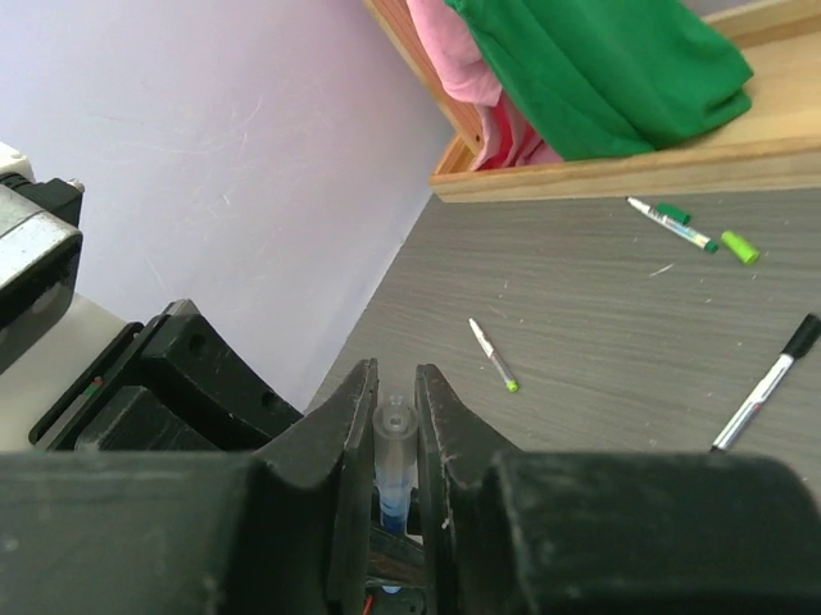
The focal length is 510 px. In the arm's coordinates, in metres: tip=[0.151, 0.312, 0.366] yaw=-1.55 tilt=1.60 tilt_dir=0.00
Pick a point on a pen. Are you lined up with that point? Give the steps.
Pen: pixel (808, 332)
Where the gripper would land if lowered vertically: (703, 601)
Error right in the picture ≈ 0.146 m
Error up in the picture ≈ 0.170 m
Picture right, in the arm's axes = (cos(yaw), sin(yaw)) = (cos(-1.55), sin(-1.55)) = (0.021, -1.000)
Picture up, in the arm's axes = (-sin(yaw), cos(yaw)) = (1.000, 0.021)
Move = error right * picture right + error up * picture up = 0.146 * (0.021, -1.000) + 0.170 * (1.000, 0.021) = (0.173, -0.142) m
Goal = tip + move = (0.151, 0.312) + (0.173, -0.142) = (0.324, 0.170) m
Length of the move = sqrt(0.173^2 + (-0.142)^2) = 0.224 m
Lined up (within 0.02 m)? 0.224 >= 0.02, so no
